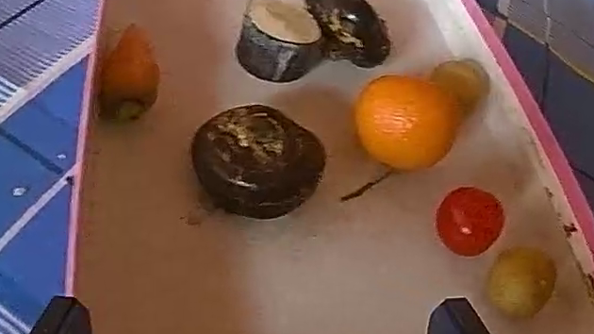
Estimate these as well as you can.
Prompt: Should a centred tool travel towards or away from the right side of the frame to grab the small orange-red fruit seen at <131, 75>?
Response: Away from

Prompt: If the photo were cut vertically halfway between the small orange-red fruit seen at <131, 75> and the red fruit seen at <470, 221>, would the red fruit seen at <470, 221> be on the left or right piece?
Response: Right

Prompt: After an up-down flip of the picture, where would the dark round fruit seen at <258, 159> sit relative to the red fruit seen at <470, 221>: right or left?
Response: Left

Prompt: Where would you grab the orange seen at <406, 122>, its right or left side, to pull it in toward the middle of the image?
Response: Left

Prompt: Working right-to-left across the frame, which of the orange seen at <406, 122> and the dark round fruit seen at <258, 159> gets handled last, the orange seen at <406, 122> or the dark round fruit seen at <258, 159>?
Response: The dark round fruit

